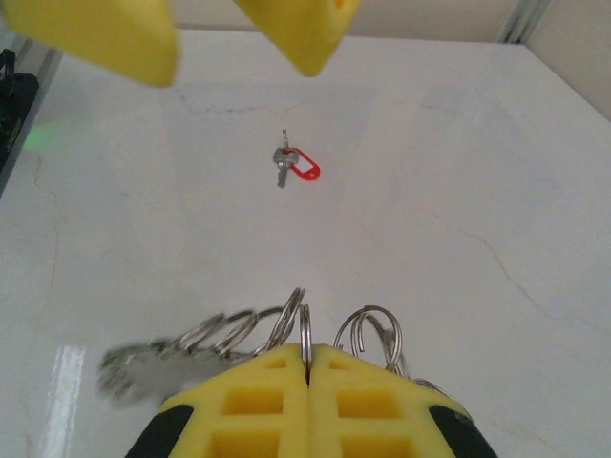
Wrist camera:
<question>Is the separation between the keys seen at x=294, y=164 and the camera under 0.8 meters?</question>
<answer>yes</answer>
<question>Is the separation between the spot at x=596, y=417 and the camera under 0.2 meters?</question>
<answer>no</answer>
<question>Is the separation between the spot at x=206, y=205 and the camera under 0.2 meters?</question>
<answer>no</answer>
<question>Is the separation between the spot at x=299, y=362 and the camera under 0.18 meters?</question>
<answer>yes</answer>
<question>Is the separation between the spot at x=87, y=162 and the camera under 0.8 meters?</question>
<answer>yes</answer>
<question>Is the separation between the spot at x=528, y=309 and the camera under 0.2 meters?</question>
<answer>no</answer>
